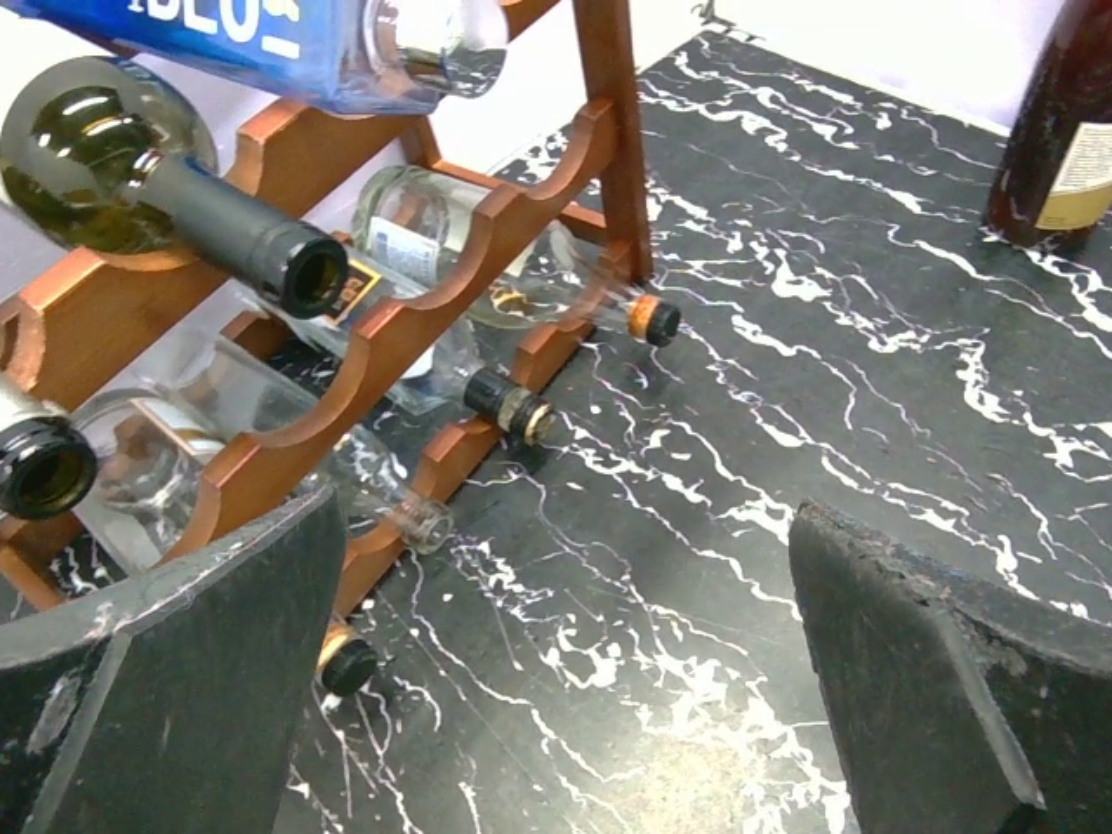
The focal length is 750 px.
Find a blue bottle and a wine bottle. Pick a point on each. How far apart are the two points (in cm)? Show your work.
Blue bottle: pixel (358, 56), depth ≈ 25.4 cm
Wine bottle: pixel (63, 129), depth ≈ 25.4 cm
Offset in the image plane ≈ 10.4 cm
Depth offset = 25.4 - 25.4 = 0.0 cm
Straight-line distance = sqrt(offset in the image plane^2 + depth offset^2) = sqrt(10.4^2 + 0.0^2) = 10.4 cm
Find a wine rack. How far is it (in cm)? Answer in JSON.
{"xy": [92, 311], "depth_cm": 24.8}
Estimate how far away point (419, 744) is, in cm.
39.6
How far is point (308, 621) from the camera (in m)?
0.13
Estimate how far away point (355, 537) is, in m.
0.45
